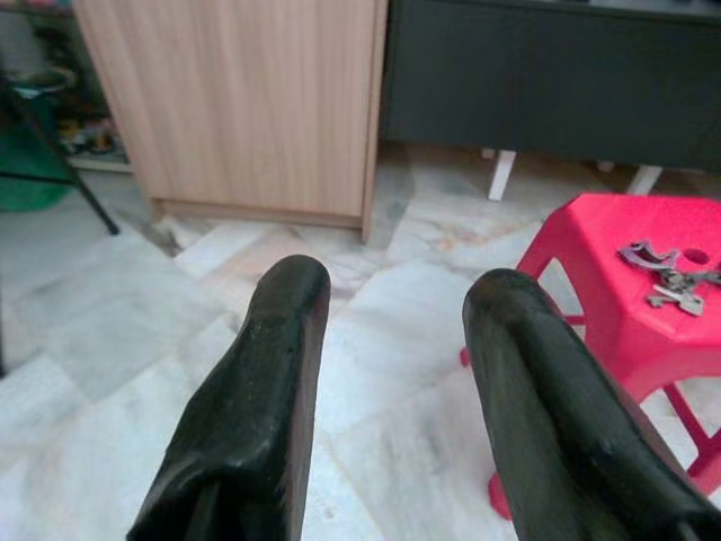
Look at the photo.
distance camera to the surface at (380, 213) = 1.281 m
depth diff the surface at (202, 96) - the surface at (692, 309) = 0.464 m
viewer distance to the surface at (132, 326) = 0.960 m
